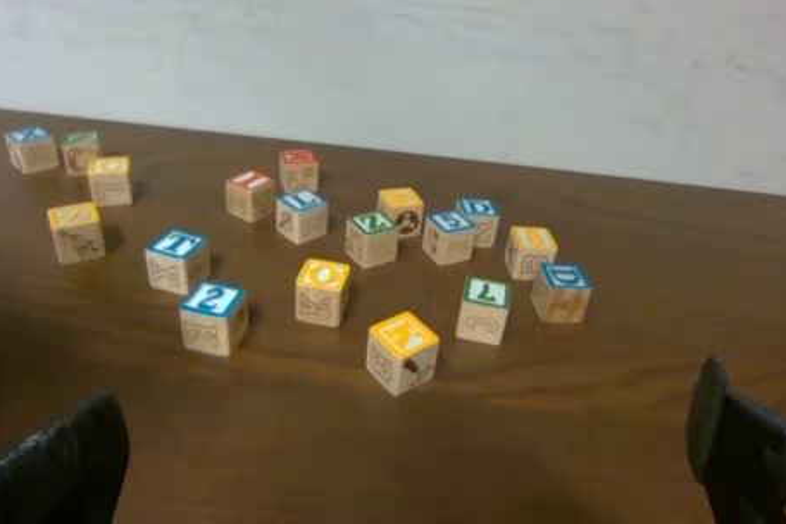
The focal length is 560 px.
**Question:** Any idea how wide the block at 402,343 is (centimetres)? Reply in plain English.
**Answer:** To grasp the block at 402,343, the gripper must open about 4.4 centimetres.

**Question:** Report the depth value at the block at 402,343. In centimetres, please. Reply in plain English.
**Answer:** The block at 402,343 is at a depth of 31.2 centimetres.

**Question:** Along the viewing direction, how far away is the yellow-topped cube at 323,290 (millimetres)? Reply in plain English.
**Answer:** From where the picture was taken, the yellow-topped cube at 323,290 is about 350 millimetres away.

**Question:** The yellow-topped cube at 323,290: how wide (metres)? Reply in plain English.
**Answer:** A gripper closing on the yellow-topped cube at 323,290 needs an opening of about 0.034 metres.

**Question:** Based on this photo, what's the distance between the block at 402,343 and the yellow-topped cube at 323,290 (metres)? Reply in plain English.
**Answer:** Going straight from the block at 402,343 to the yellow-topped cube at 323,290 covers 0.068 metres.

